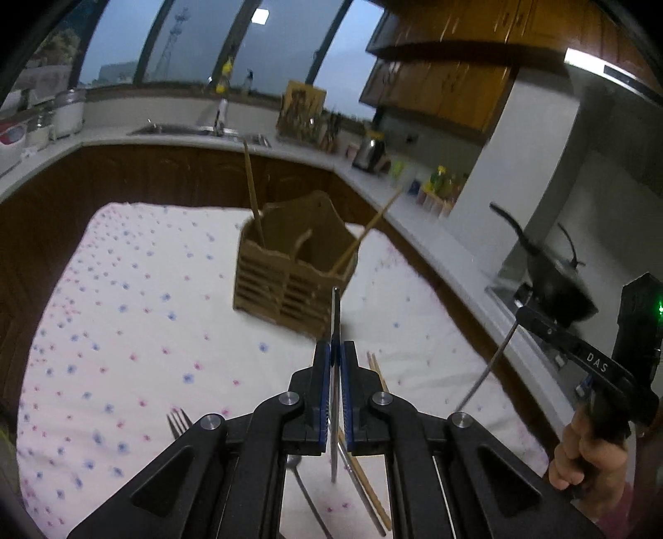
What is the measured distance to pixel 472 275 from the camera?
69.9 centimetres

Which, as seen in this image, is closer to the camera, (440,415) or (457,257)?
(440,415)

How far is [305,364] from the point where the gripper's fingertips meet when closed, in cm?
21.7

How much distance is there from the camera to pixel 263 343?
0.33 meters

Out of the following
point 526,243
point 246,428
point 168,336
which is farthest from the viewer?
point 526,243

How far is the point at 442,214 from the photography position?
1.06 meters

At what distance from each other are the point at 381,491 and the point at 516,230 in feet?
2.29

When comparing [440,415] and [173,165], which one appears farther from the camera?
[173,165]

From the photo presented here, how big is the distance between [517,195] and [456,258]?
363 millimetres

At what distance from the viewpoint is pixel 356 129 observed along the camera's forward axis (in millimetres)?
1730

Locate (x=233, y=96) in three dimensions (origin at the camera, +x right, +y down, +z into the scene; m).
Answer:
(-0.663, -1.212, 1.224)

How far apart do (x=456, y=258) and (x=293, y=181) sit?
927 millimetres

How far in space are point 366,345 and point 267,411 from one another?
13.47 inches

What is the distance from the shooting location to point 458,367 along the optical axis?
1.402 ft

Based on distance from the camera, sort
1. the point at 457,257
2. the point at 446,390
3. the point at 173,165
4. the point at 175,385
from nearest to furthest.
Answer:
the point at 175,385 < the point at 446,390 < the point at 457,257 < the point at 173,165

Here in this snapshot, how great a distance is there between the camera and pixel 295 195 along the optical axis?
52.60 inches

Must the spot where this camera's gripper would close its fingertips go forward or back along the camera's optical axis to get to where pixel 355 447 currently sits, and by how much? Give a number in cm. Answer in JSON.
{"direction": "back", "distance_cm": 6.7}

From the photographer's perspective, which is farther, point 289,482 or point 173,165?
point 173,165

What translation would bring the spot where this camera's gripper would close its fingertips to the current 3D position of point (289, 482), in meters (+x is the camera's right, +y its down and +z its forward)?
(-0.047, 0.167, 0.069)

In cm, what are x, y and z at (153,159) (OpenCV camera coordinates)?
(-87.7, -60.2, 88.4)

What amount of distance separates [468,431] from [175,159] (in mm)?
1358

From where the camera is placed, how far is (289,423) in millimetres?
70

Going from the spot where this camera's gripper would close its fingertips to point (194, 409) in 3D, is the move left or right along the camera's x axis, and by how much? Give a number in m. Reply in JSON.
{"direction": "left", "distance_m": 0.153}

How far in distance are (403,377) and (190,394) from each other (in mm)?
302

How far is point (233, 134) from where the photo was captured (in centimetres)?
127.0

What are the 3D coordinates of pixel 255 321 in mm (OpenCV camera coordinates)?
(-116, 53, 356)

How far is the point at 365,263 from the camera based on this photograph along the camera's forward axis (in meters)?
0.60
